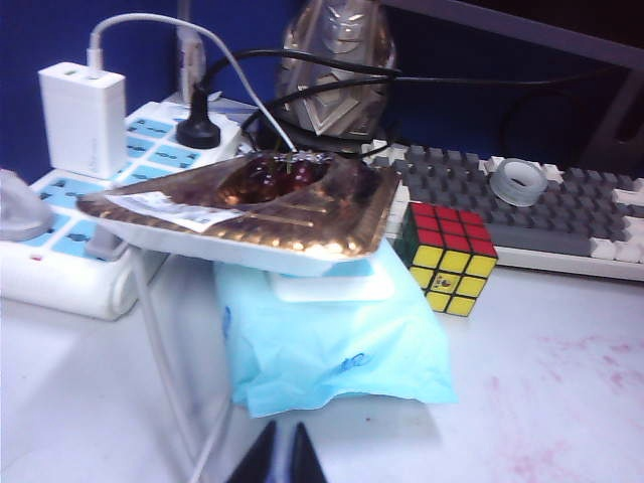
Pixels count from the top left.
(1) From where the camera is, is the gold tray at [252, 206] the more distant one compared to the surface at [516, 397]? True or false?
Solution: False.
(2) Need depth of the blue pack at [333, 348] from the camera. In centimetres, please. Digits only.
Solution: 22.8
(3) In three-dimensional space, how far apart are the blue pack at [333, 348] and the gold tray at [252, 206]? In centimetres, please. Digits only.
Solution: 8.4
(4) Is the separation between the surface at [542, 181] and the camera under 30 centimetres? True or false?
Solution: False.
